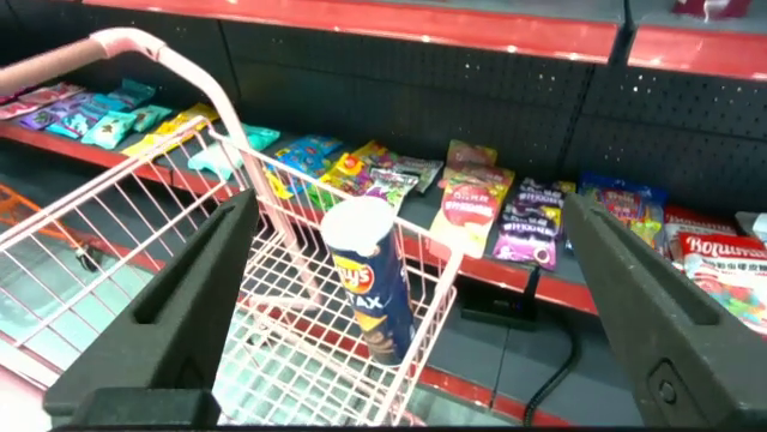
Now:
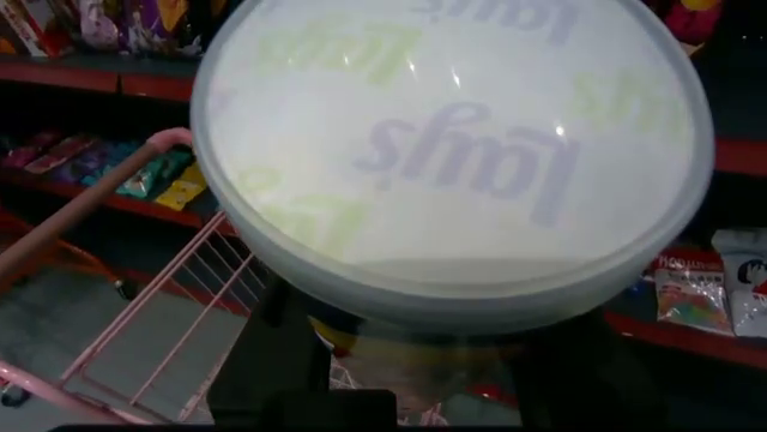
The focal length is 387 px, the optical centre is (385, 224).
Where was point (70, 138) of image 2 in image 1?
[46, 88]
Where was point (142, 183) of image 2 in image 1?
[111, 133]
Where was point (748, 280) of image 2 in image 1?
out of view
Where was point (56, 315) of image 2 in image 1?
[9, 281]
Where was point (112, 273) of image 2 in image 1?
[74, 239]
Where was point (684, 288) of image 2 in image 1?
[719, 278]
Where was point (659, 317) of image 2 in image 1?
hidden
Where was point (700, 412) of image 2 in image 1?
out of view
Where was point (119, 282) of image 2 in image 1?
[81, 250]
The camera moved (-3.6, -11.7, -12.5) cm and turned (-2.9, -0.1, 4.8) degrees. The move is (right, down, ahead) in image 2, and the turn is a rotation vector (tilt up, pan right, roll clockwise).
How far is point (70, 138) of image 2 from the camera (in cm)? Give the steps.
Same point in image 1: (46, 88)
Lens distortion: small
Without the rotation = (46, 88) rotated by (2.9, 0.1, -4.8) degrees = (30, 95)
Shift in y = 95 - 138 = -43 px
Pixels from centre = 95 - 224 = -129 px
Depth = (focal length * move down - pixels from centre * move ahead) / shift = (387 * (-11.7) - (-129) * (-12.5)) / (-43) = (-4527.9 - 1612.5) / (-43) = -6140.4 / (-43) = 142.8 cm
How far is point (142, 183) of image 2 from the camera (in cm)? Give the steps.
Same point in image 1: (111, 133)
Lens distortion: small
Without the rotation = (111, 133) rotated by (2.9, 0.1, -4.8) degrees = (101, 136)
Shift in y = 136 - 183 = -47 px
Pixels from centre = 136 - 224 = -88 px
Depth = (focal length * move down - pixels from centre * move ahead) / shift = (387 * (-11.7) - (-88) * (-12.5)) / (-47) = (-4527.9 - 1100) / (-47) = -5627.9 / (-47) = 119.7 cm
